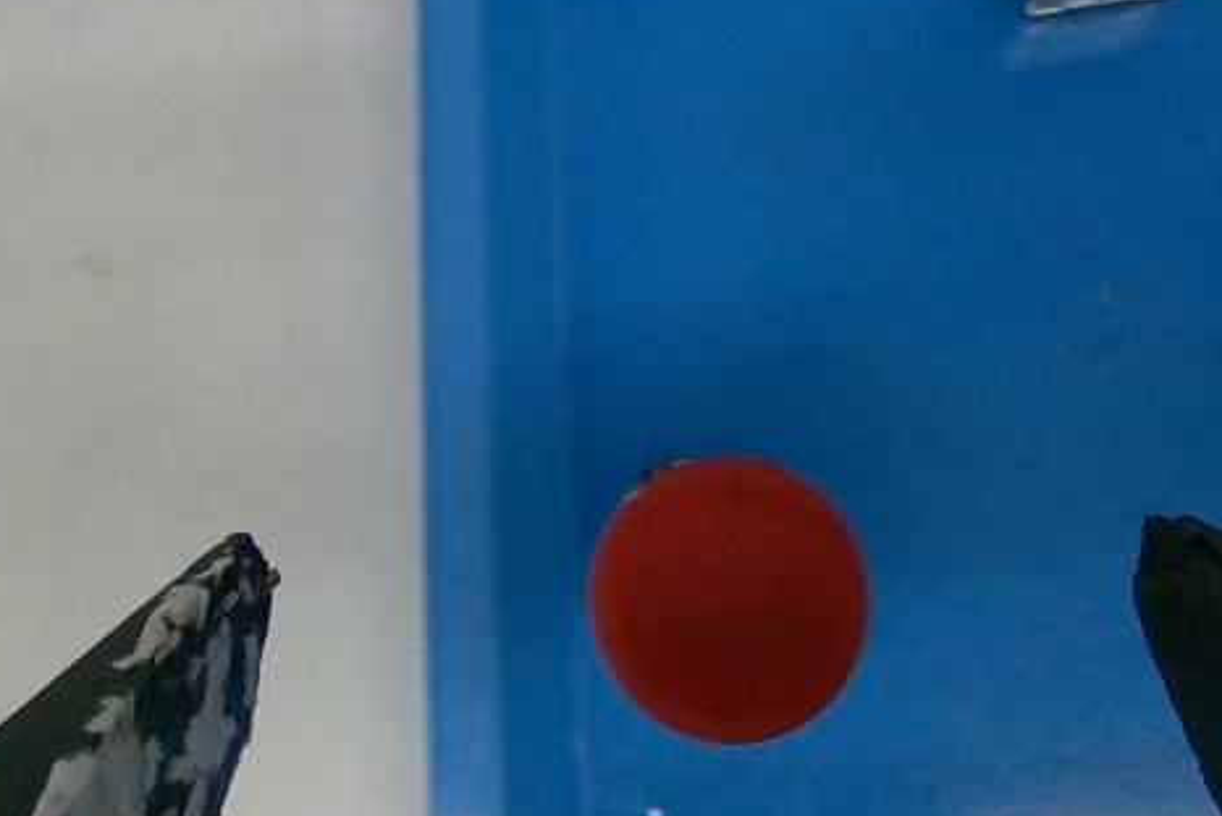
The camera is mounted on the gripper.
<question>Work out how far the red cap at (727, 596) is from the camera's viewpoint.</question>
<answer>About 14.3 centimetres from the camera.</answer>
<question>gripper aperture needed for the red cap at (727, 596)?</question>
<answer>My estimate is 3.8 centimetres.</answer>
